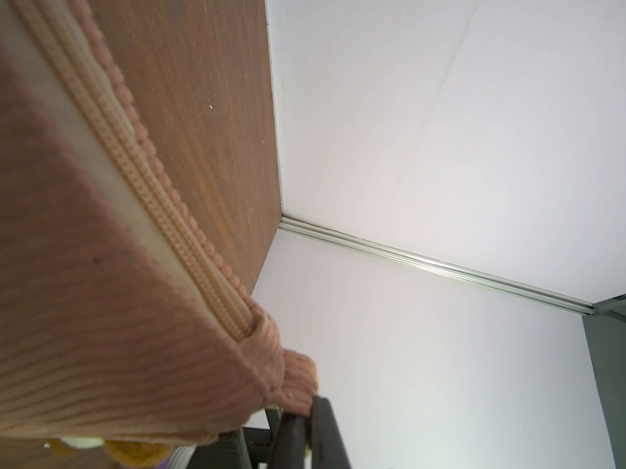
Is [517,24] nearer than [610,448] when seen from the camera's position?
Yes

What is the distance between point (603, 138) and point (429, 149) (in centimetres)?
24.6

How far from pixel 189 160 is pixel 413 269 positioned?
677 mm

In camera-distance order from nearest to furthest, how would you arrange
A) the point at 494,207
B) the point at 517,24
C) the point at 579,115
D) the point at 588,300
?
the point at 517,24 < the point at 579,115 < the point at 494,207 < the point at 588,300

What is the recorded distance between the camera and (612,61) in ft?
1.192

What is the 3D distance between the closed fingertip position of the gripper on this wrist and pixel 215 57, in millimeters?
359

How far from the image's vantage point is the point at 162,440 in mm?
79

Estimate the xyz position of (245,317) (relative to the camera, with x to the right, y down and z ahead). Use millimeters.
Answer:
(-21, 25, 82)

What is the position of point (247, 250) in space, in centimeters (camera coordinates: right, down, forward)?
(-14.7, 3.6, 58.6)

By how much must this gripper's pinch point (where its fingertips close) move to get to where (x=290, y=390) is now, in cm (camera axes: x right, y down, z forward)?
(-0.6, -0.7, -0.7)

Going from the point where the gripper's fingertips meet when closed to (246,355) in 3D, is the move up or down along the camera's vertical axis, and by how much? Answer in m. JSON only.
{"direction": "up", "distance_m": 0.022}

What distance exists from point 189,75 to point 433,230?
0.617 m

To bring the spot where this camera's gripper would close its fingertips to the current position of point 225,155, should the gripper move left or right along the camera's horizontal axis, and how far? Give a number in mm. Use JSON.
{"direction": "left", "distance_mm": 129}

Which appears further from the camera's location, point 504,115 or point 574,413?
point 574,413

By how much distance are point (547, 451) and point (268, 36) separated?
98.6 centimetres

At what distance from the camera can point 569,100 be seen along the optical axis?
1.329 feet

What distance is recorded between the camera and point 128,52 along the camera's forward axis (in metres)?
0.208

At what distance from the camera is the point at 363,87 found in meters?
0.474

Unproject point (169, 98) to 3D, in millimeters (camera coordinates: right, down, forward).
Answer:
(-140, -123, 263)

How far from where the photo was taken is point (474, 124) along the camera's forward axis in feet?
1.531

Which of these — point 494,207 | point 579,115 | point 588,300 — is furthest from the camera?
point 588,300

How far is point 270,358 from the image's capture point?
0.082 metres

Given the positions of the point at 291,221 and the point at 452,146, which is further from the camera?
the point at 291,221

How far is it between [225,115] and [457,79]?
1.171 feet

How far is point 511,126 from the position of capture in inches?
17.78

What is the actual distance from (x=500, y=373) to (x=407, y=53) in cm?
71.1

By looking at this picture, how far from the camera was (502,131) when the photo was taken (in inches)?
18.15
